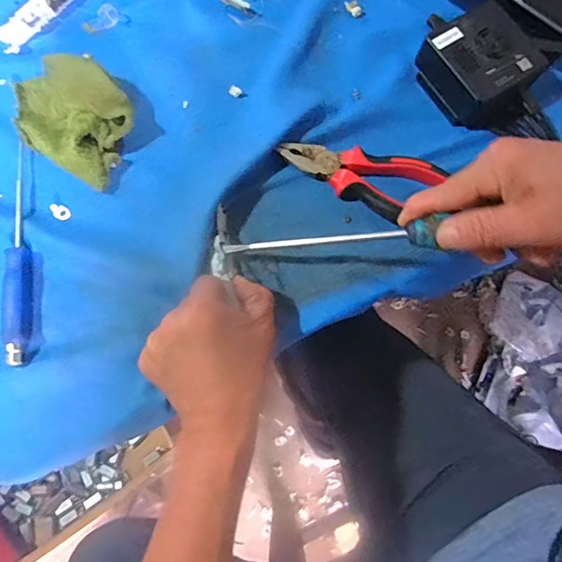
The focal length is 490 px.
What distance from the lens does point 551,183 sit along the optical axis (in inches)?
10.24

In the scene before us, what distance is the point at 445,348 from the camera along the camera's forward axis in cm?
101.4

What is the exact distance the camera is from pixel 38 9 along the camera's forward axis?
0.438m

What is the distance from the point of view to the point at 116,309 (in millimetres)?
390

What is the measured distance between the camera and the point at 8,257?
1.276 ft

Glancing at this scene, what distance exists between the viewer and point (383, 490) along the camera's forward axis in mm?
492

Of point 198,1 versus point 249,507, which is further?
point 249,507

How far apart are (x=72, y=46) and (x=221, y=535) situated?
430 millimetres

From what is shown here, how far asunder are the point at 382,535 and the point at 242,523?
538mm

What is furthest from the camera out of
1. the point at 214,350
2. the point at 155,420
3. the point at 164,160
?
the point at 164,160

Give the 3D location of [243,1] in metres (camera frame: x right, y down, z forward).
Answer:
(-0.035, -0.265, 0.442)

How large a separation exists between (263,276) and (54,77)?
248 millimetres

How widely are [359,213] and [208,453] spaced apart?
218 millimetres

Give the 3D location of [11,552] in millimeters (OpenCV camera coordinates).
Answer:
(-465, 464, 876)

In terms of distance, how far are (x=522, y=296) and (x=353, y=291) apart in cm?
73.9

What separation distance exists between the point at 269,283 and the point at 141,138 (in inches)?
6.82

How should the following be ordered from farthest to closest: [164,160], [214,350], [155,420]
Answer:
[164,160] → [155,420] → [214,350]

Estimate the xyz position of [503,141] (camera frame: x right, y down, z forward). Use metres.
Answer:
(0.129, -0.081, 0.274)

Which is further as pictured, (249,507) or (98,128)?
(249,507)

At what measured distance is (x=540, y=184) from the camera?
263 millimetres

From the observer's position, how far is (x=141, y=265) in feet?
1.290

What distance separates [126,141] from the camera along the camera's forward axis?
416 millimetres

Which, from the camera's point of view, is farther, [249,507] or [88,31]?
[249,507]
